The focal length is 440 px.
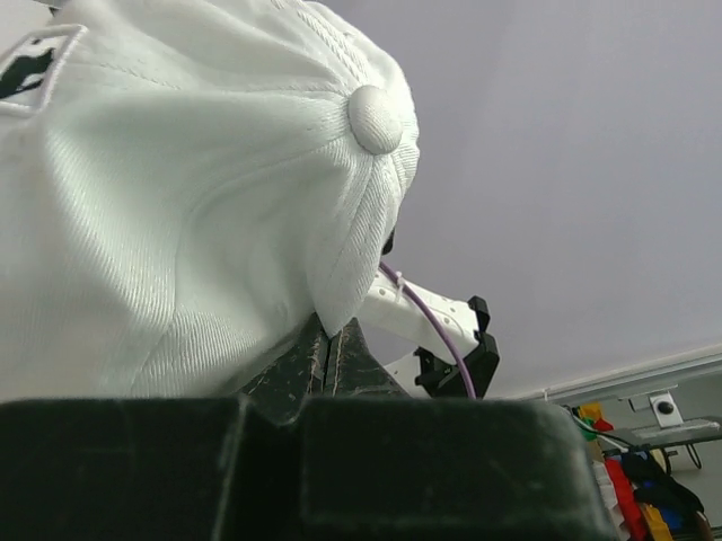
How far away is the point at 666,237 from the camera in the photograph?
0.73m

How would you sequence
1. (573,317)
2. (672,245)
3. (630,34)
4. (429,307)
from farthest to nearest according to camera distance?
(573,317)
(672,245)
(630,34)
(429,307)

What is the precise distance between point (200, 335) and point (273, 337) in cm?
2.2

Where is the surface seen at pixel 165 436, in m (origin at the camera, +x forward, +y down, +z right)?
(0.032, 0.012, -0.014)

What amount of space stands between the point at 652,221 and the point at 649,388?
0.982 ft

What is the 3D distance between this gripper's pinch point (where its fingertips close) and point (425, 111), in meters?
0.70

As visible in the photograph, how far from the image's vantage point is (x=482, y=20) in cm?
69.5

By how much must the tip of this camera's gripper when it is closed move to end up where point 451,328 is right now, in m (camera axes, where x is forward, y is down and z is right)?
(0.354, 0.044, 0.118)

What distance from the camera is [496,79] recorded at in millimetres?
721

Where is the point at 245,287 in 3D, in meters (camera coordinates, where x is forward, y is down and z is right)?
(0.132, 0.004, -0.032)

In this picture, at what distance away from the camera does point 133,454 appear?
1.24 inches

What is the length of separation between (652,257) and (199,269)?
83.7 cm

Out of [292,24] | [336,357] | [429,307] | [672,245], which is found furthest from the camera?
[672,245]

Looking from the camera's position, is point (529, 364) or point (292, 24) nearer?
point (292, 24)

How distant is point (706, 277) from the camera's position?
28.99 inches

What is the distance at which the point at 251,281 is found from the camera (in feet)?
0.43

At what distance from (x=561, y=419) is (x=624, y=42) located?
82.5cm

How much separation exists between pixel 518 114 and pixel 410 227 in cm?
26.8

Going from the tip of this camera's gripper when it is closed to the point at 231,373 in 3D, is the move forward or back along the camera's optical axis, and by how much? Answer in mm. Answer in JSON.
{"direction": "back", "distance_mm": 20}

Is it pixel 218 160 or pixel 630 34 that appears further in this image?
pixel 630 34

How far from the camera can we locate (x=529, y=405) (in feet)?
0.11

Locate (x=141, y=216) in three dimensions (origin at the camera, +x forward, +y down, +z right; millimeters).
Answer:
(119, -16, -57)

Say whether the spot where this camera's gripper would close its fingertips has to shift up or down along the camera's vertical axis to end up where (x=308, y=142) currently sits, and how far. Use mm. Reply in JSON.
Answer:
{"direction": "up", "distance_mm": 53}

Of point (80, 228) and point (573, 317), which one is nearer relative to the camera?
point (80, 228)

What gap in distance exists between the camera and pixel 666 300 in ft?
2.51

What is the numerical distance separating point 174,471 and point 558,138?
0.82 meters

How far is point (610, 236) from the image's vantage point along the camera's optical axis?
75.8 centimetres
